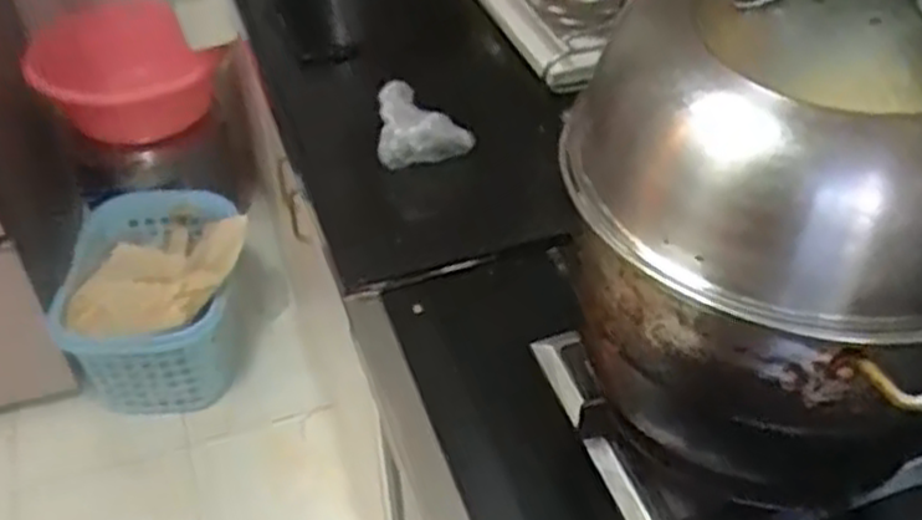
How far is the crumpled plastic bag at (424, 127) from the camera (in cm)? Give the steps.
Edges: (378, 139), (476, 139)
Real span ≈ 10.7 cm
Apparent span = 476 − 378 = 98 px
Focal length ≈ 900 px
Depth = focal length × real span / apparent span = 900 × 10.7 / 98 = 98.3 cm
